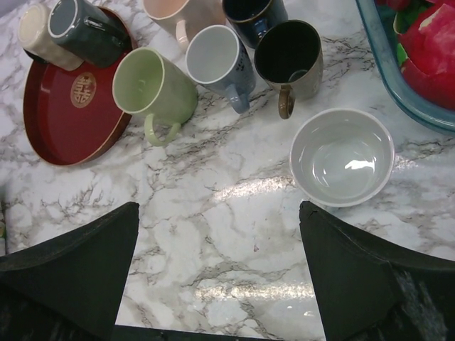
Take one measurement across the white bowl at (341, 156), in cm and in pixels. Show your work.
Physical size ≈ 8.6 cm
Edges: (289, 157), (394, 157)
Apparent size = 394 - 289 = 105 px
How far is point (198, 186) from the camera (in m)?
0.401
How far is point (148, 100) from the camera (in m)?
0.407
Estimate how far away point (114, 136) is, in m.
0.457
